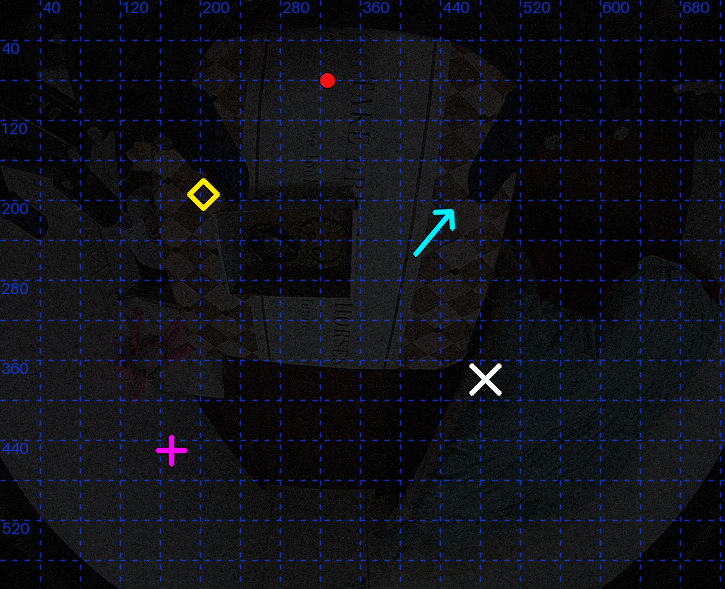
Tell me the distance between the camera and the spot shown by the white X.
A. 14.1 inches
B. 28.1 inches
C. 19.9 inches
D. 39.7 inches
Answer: C
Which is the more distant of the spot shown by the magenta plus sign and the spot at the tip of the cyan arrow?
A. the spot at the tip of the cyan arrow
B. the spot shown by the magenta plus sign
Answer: B
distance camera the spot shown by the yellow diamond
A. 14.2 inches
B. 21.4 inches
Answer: A
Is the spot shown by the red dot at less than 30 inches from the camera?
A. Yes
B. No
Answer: A
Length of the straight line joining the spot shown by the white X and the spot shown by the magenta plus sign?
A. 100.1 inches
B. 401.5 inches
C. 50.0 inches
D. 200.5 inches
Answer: C
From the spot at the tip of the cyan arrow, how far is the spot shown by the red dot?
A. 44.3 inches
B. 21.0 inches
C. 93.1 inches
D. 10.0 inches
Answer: D
